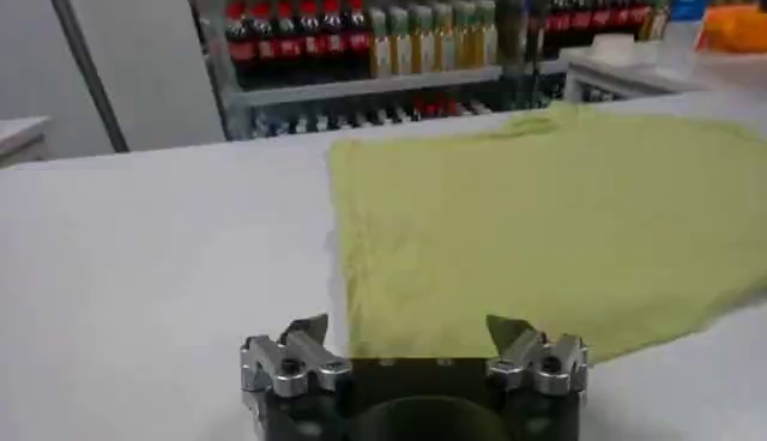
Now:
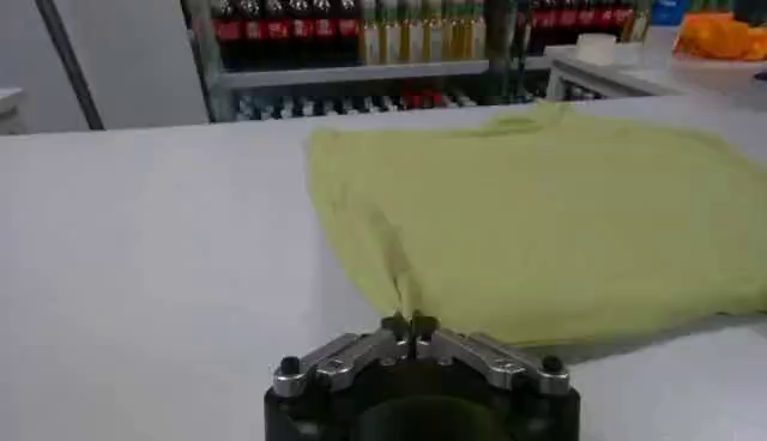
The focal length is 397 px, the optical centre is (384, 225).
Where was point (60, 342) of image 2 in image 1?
[62, 369]
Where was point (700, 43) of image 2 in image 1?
[723, 37]
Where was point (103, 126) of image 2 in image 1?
[127, 147]
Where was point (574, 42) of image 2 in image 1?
[590, 43]
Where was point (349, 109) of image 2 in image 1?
[363, 122]
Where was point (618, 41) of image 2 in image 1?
[636, 40]
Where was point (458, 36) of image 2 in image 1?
[470, 44]
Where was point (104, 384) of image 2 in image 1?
[102, 413]
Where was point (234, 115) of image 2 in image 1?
[250, 132]
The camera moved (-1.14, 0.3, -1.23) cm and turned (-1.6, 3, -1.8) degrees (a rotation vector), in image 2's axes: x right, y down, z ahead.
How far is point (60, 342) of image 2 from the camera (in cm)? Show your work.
In image 1: (62, 369)
Lens distortion: small
Without the rotation = (62, 369) rotated by (1.6, -3, 1.8) degrees = (25, 352)
Parallax in x = 25 - 60 = -35 px
Pixels from centre = 25 - 384 = -359 px
Depth = (focal length · move right - pixels from centre · move ahead) / parallax = (397 · (-1.14) - (-359) · (-1.23)) / (-35) = (-452.58 - 441.57) / (-35) = -894.15 / (-35) = 25.5 cm
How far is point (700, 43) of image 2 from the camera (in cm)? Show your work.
In image 1: (723, 37)
Lens distortion: small
Without the rotation = (723, 37) rotated by (1.6, -3, 1.8) degrees = (698, 42)
Parallax in x = 698 - 700 = -2 px, too small to triangulate
Depth ≈ 102.9 cm
